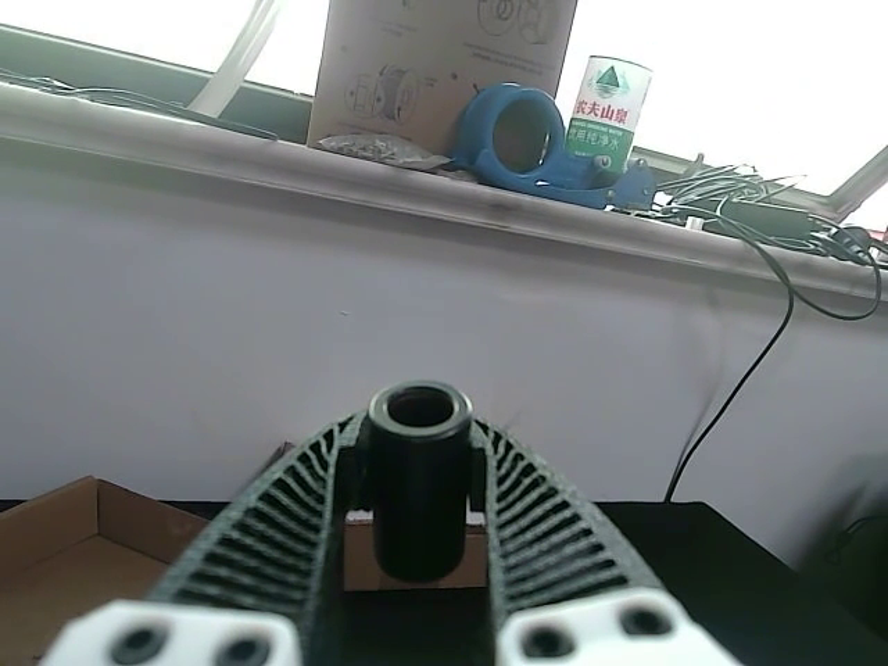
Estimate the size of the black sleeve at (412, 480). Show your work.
Physical span ≈ 4.2 cm
Edges: (410, 582), (415, 382)
Span in the image = √((415 − 410)² + (582 − 382)²) = 200 px
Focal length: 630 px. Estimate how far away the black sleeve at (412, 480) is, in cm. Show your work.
Depth = focal length × physical span ÷ span in the image = 630 × 4.2 ÷ 200 = 13.2 cm
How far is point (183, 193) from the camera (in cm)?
42.7
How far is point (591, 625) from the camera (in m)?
0.074
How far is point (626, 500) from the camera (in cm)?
63.9
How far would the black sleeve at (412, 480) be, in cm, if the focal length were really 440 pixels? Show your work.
Depth = focal length × physical span ÷ span in the image = 440 × 4.2 ÷ 200 = 9.2 cm
